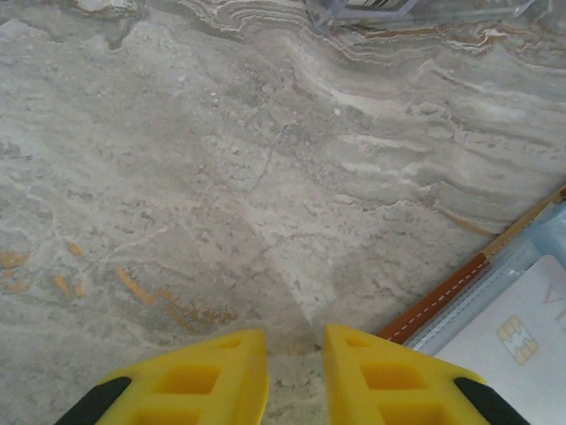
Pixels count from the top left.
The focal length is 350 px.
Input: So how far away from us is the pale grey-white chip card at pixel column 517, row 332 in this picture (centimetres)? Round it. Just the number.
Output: 9
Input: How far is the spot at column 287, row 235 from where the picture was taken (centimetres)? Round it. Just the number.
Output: 10
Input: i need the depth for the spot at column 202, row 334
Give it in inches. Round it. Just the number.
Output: 4
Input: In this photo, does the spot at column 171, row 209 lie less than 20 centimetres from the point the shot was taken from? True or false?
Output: True
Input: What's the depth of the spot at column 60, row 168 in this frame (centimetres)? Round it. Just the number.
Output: 9
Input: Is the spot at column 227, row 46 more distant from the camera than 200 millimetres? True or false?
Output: False
